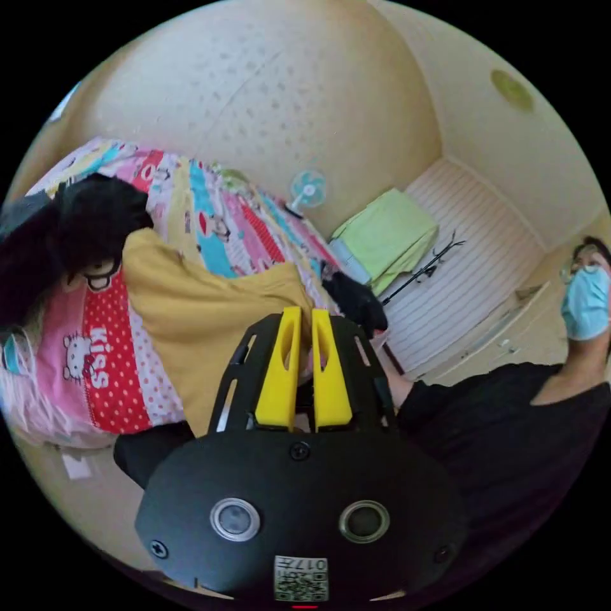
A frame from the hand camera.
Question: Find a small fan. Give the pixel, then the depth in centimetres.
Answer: <308, 189>, 136 centimeters

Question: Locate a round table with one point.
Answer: not in this picture

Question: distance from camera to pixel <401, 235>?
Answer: approx. 188 centimeters

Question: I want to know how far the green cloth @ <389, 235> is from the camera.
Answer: approx. 195 centimeters

